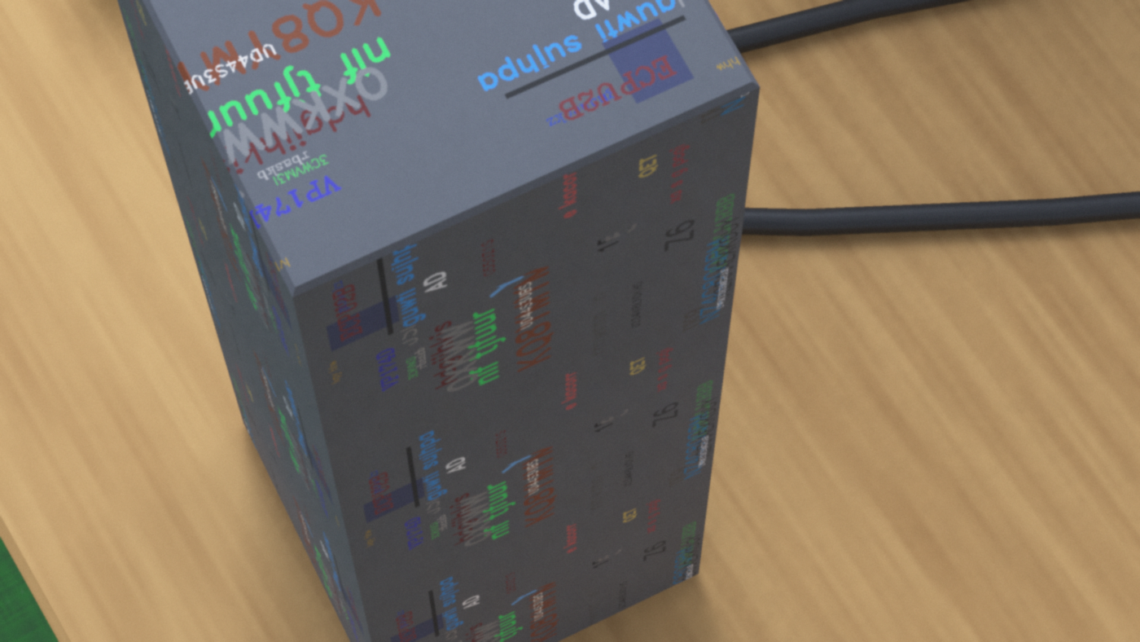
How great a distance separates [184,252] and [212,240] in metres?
0.144

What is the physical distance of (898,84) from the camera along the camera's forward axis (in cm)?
58.4

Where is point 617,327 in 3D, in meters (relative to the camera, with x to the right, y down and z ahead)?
(0.007, 0.001, 0.408)

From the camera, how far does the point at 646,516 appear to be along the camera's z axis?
493 mm

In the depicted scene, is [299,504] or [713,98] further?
[299,504]

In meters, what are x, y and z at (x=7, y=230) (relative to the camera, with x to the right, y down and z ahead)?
(-0.115, -0.019, 0.571)

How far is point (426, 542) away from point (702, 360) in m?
0.054

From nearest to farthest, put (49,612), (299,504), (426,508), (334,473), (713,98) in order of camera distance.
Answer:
1. (713,98)
2. (334,473)
3. (426,508)
4. (299,504)
5. (49,612)

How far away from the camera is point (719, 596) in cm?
53.9

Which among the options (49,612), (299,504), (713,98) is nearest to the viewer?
(713,98)

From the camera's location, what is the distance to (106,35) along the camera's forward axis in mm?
589

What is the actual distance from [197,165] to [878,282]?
206 mm

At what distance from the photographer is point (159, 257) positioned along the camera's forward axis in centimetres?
56.8

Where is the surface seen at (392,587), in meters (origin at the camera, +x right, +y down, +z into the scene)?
(-0.029, 0.044, 0.461)

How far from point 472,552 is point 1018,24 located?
0.195m

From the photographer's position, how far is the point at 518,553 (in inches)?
18.78

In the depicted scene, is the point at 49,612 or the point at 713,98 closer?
the point at 713,98

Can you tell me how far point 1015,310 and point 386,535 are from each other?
6.92 inches

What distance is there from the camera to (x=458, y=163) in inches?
13.94

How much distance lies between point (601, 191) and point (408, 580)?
119 mm

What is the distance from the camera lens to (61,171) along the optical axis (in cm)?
57.6

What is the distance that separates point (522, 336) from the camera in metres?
0.394

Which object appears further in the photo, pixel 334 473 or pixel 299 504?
pixel 299 504
